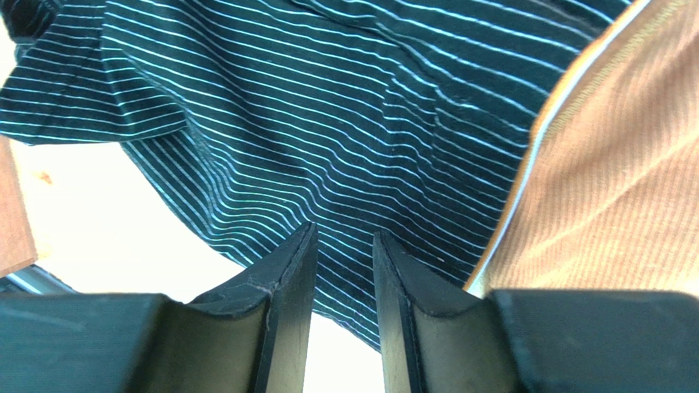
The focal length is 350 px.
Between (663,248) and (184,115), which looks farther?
(184,115)

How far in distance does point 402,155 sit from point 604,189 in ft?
0.227

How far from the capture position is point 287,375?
0.079 m

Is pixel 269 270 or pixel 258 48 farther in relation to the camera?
pixel 258 48

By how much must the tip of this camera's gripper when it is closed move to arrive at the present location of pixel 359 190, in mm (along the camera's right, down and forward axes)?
(7, -19, 3)

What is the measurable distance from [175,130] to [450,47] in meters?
0.143

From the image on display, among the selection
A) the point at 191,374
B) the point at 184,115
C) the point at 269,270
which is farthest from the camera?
the point at 184,115

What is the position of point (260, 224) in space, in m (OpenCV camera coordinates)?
(-0.043, 0.015, 0.179)

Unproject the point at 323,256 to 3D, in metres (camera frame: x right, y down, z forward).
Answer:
(-0.010, 0.029, 0.167)

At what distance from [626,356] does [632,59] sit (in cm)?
11.4

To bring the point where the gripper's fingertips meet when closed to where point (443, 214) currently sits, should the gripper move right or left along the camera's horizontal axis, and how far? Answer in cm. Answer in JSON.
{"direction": "right", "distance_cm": 4.0}

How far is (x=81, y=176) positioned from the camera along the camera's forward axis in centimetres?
26.6

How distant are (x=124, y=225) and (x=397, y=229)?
21.9 cm

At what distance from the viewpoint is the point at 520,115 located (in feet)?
0.390

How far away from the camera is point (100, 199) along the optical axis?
26.5 cm

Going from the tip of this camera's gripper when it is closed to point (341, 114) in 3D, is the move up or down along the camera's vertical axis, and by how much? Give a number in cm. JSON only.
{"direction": "up", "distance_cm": 5.1}

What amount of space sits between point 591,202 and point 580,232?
0.52 inches

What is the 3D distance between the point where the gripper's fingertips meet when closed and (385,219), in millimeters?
19

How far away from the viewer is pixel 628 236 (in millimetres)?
118

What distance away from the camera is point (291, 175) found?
0.166 meters

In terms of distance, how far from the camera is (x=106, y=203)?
0.864ft

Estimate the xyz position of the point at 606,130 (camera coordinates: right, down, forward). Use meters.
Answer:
(0.086, -0.021, 0.115)

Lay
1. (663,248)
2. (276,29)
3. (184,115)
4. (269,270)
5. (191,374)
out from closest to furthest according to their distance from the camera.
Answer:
1. (191,374)
2. (269,270)
3. (663,248)
4. (276,29)
5. (184,115)

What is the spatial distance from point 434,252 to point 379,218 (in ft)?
0.089

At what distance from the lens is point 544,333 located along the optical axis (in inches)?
1.26

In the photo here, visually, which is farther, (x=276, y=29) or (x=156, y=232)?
(x=156, y=232)

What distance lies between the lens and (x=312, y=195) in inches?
6.49
